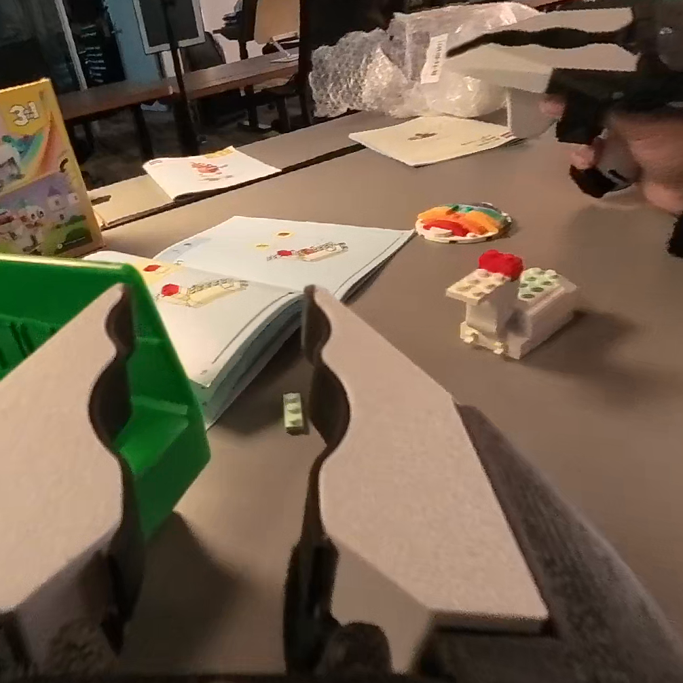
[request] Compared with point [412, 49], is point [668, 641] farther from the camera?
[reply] no
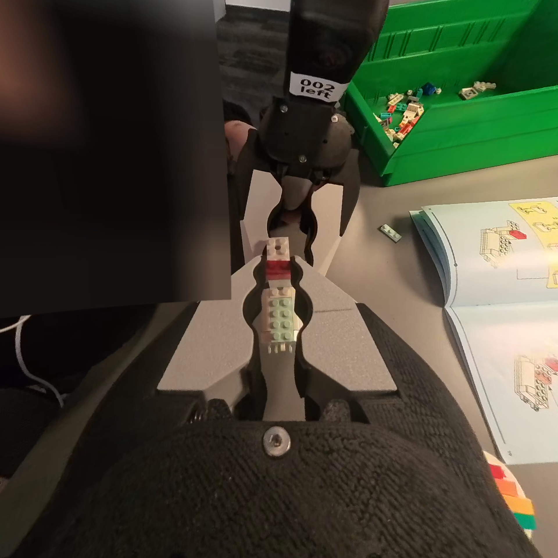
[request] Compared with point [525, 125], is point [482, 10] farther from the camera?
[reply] yes
